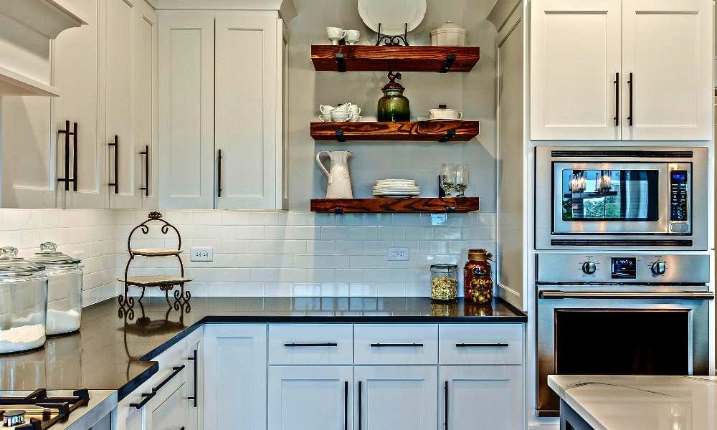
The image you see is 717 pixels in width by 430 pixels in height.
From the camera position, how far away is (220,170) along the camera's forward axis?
305cm

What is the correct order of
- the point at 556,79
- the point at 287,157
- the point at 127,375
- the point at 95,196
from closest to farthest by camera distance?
the point at 127,375 → the point at 95,196 → the point at 556,79 → the point at 287,157

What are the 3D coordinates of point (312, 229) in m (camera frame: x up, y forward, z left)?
(-0.09, 3.41, 0.27)

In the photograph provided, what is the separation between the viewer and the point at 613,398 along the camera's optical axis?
1467mm

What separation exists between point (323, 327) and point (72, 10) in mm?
1703

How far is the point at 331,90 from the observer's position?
340cm

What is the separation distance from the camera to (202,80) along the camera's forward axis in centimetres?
304

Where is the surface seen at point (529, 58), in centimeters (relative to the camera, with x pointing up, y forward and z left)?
(75, 278, -82)

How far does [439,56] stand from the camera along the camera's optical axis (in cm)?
310

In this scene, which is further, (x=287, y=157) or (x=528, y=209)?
(x=287, y=157)

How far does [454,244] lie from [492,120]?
0.76m

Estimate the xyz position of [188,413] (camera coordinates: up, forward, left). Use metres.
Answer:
(-0.87, 2.56, 0.75)

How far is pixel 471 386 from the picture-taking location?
2775 mm

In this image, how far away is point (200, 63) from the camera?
3047 millimetres

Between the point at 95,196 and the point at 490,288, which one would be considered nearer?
the point at 95,196

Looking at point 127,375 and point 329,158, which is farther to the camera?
point 329,158

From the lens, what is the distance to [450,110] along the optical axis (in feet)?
10.3

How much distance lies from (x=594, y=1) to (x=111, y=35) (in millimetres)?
2200

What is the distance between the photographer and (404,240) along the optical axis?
341 cm

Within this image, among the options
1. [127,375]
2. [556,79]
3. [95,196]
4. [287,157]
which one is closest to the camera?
[127,375]

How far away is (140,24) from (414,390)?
2203 millimetres

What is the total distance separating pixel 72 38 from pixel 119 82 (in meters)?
0.43

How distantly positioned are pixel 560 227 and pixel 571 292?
0.31 m
